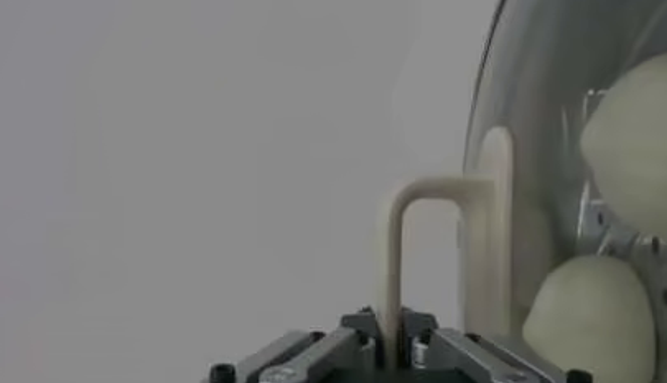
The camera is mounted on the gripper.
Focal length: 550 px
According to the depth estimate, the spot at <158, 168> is 53.6 centimeters from the camera.
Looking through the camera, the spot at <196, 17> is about 54.0 centimeters away.
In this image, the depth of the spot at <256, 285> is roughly 53.3 centimeters.
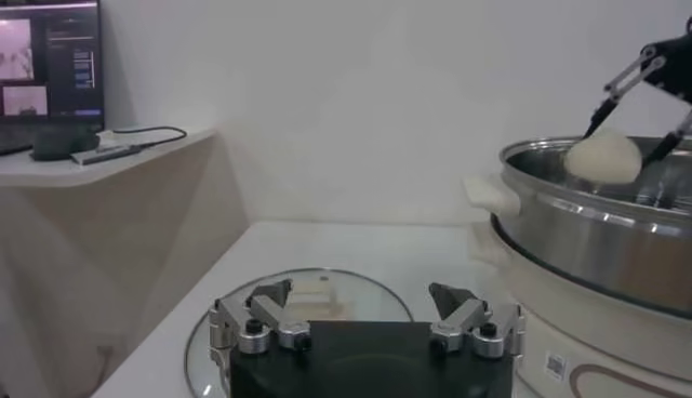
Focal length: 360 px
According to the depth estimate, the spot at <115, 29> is 72.9 centimeters from the camera.
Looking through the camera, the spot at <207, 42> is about 70.6 centimeters away.
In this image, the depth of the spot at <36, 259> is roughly 93.5 centimeters.
